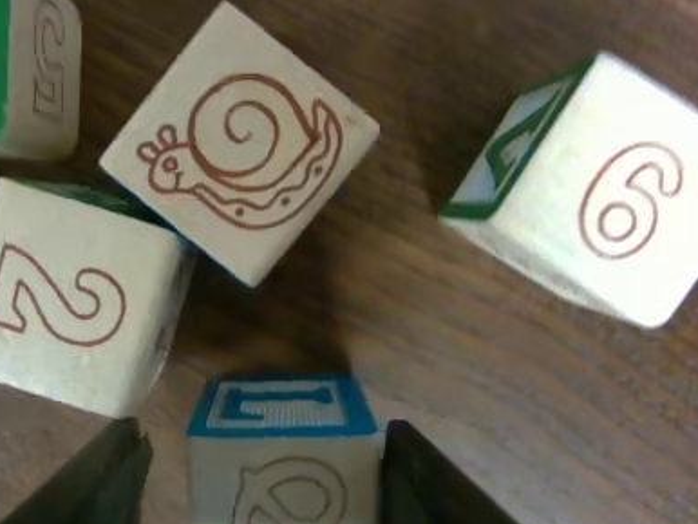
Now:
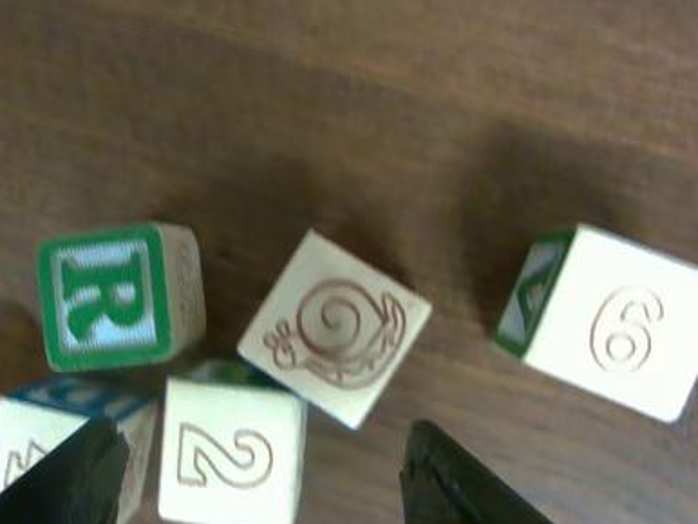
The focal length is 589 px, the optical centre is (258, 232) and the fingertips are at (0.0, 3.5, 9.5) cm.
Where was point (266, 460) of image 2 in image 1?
[116, 312]
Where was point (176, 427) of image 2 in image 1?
out of view
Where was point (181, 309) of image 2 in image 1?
[34, 90]
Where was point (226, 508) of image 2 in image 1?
[48, 368]
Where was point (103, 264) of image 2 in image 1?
out of view
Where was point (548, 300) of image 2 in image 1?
[536, 149]
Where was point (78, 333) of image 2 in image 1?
out of view
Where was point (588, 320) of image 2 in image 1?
[585, 179]
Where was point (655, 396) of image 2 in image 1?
[640, 296]
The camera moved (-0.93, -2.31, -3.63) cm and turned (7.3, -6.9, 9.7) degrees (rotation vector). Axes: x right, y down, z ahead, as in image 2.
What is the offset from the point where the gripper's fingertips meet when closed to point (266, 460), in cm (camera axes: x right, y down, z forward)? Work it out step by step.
Same point in image 1: (116, 312)
Lens distortion: small
Without the rotation = (116, 312) rotated by (-7.3, 6.9, -9.7) degrees = (208, 405)
Shift in x = 208 - 266 = -58 px
Pixels from centre = 208 - 258 = -50 px
Depth = (focal length × move right - pixels from centre × move ahead) / shift = (589 × (-0.93) - (-50) × (-3.63)) / (-58) = (-547.77 - 181.5) / (-58) = -729.27 / (-58) = 12.6 cm
Right of the camera = (x - centre x) × depth / focal length = (266 - 258) × 12.6 / 589 = 0.2 cm
Down from the camera = (y - centre y) × depth / focal length = (460 - 232) × 12.6 / 589 = 4.9 cm
Offset = (right, down, depth) - fingertips = (0.2, 4.9, 12.6) - (0.0, 3.5, 9.5) = (0.2, 1.4, 3.1) cm
Between the fingers? no
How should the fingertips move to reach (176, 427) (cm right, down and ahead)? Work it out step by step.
Same point in image 1: out of view, so can't triangulate
Depth by eye ≈ 12.7 cm
Right of the camera = (x - centre x) × depth / focal length = (176 - 258) × 12.7 / 589 = -1.8 cm
Down from the camera = (y - centre y) × depth / focal length = (427 - 232) × 12.7 / 589 = 4.2 cm
Offset = (right, down, depth) - fingertips = (-1.8, 4.2, 12.7) - (0.0, 3.5, 9.5) = (-1.8, 0.7, 3.2) cm
Between the fingers? no
